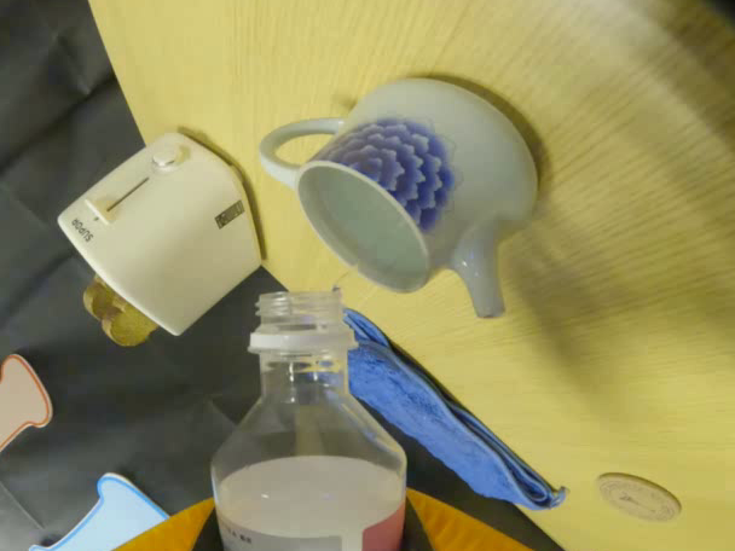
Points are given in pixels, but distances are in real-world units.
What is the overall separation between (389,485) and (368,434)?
20 millimetres

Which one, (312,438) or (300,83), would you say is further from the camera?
(300,83)

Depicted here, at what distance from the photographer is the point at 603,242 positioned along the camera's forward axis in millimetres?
157

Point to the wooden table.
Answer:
[675,290]

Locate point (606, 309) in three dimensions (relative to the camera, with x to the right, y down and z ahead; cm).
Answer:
(13.1, 1.5, 18.2)

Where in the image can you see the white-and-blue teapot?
[427, 193]

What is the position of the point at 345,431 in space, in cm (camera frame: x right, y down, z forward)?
(-0.6, 5.4, 10.9)

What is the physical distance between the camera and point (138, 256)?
0.29m

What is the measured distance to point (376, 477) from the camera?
0.10 meters

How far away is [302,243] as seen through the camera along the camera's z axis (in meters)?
0.39

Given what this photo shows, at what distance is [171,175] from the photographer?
1.002 ft

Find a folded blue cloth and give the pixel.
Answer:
(445, 422)

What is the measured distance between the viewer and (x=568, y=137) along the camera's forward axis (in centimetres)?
13.0

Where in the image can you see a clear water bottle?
[310,532]

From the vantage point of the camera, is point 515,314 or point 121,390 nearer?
point 515,314

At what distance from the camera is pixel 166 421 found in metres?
0.44

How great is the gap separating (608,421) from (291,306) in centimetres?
26.5

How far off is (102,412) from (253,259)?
0.34 metres

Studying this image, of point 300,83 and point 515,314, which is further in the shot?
point 515,314

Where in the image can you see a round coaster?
[638, 497]

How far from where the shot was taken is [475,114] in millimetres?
125

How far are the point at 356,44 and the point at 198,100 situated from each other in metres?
0.19
